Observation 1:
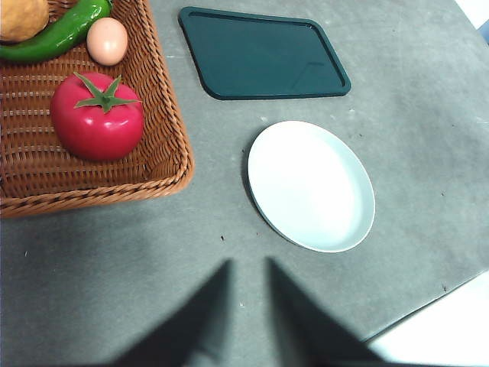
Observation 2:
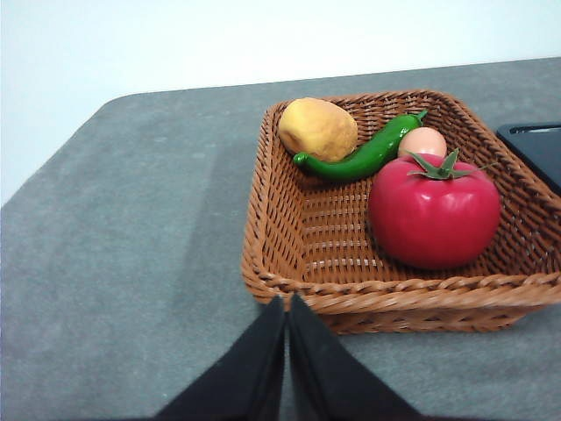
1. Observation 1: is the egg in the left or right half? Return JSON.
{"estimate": "left"}
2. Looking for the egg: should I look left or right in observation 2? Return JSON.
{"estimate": "right"}
